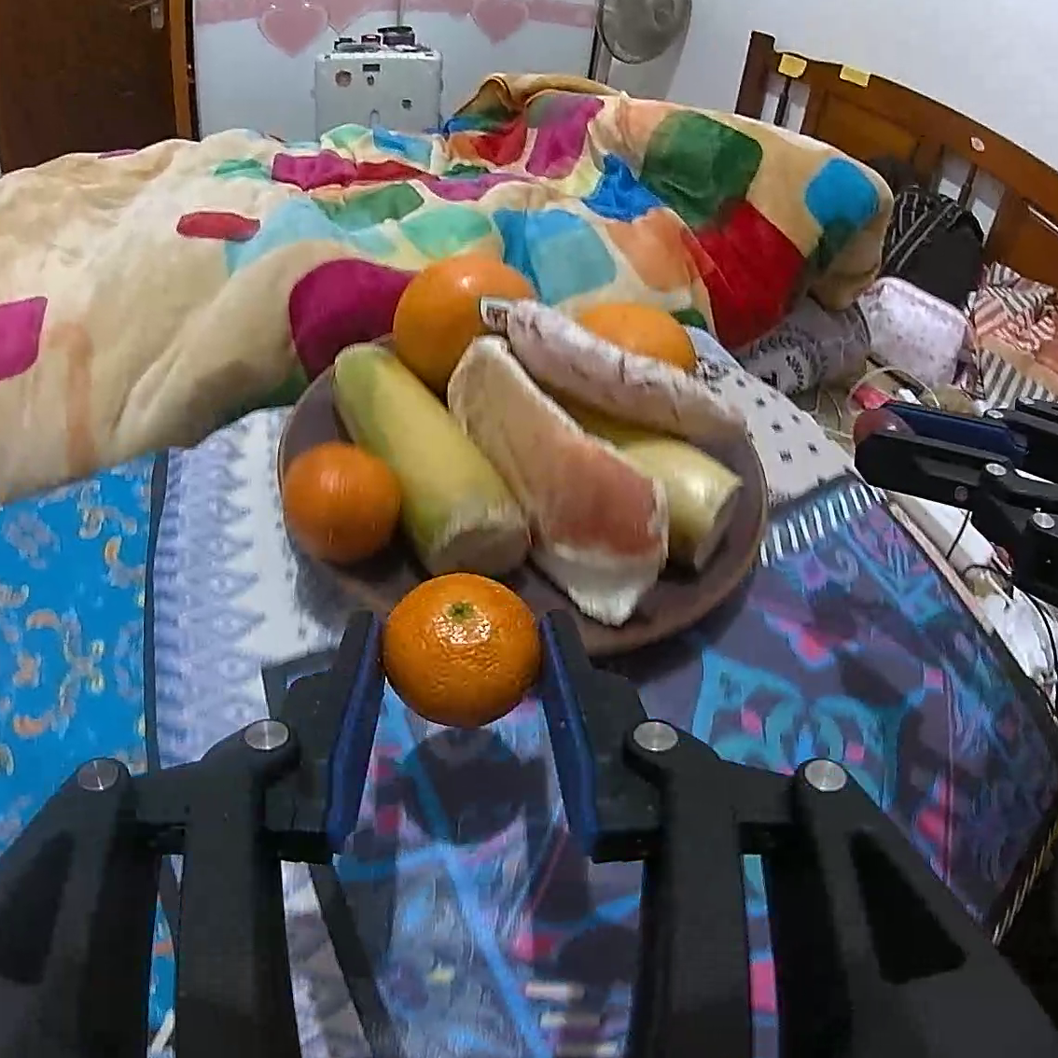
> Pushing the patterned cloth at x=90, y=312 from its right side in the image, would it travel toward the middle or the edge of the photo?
the edge
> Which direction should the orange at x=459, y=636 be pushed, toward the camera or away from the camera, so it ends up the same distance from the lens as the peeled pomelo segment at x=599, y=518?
away from the camera
